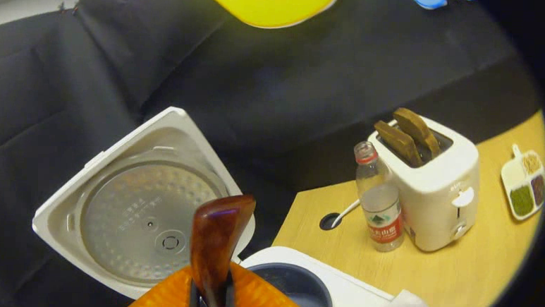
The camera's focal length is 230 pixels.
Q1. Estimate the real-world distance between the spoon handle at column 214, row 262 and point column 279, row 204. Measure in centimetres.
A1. It's about 62.9 cm.

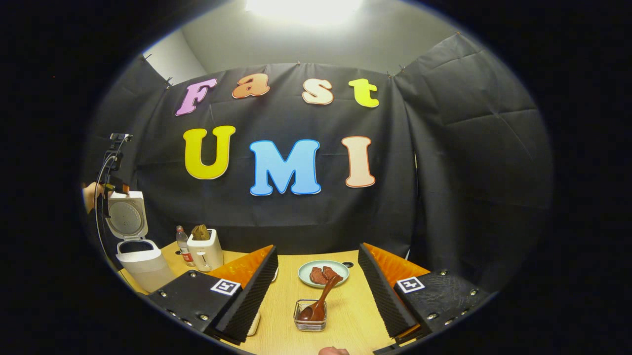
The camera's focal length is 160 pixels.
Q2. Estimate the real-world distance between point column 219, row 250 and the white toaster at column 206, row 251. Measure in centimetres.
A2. It's about 11.8 cm.

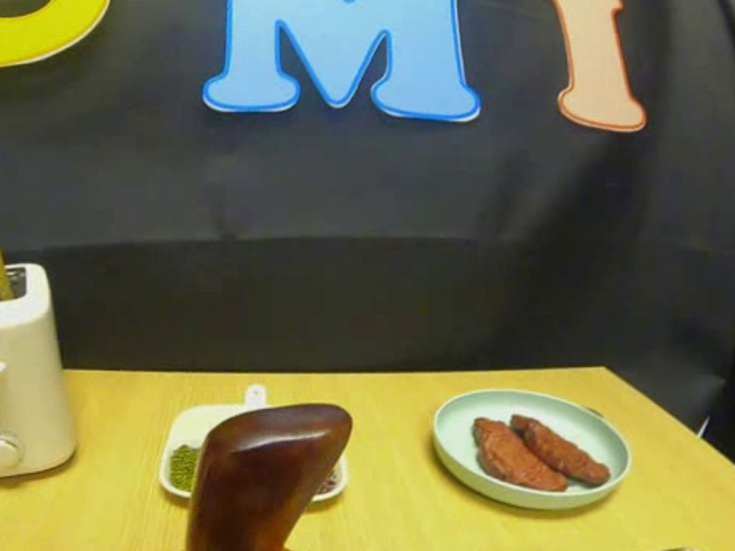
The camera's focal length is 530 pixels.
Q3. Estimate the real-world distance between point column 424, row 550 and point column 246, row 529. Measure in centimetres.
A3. It's about 30.4 cm.

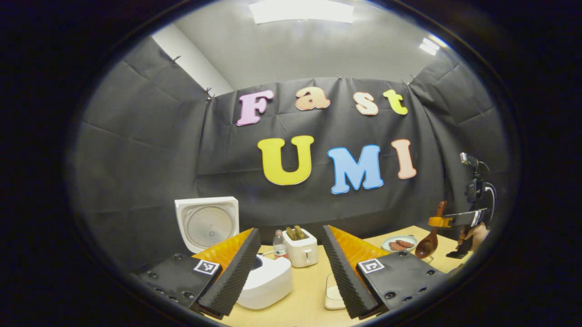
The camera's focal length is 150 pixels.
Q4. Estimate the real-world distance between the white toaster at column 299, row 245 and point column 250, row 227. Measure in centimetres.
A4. It's about 44.4 cm.

